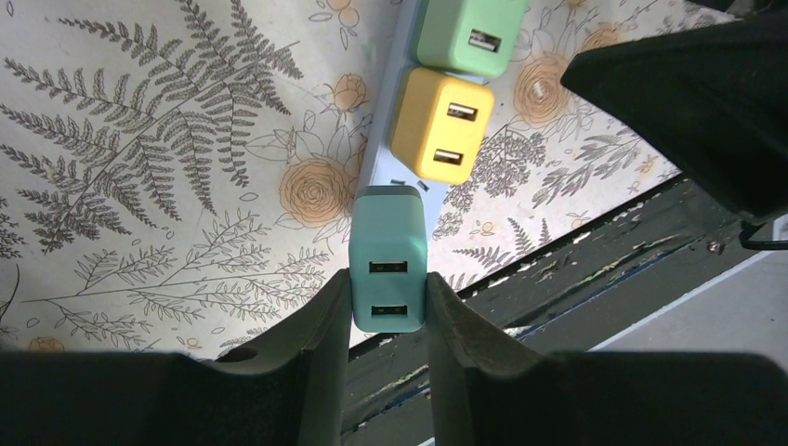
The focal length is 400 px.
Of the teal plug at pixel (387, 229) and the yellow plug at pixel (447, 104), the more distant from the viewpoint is the yellow plug.
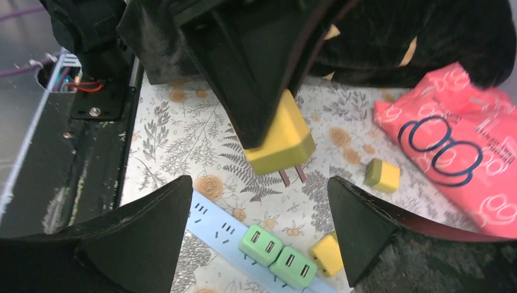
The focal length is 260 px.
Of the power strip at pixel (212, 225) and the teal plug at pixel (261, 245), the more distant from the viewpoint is the power strip.
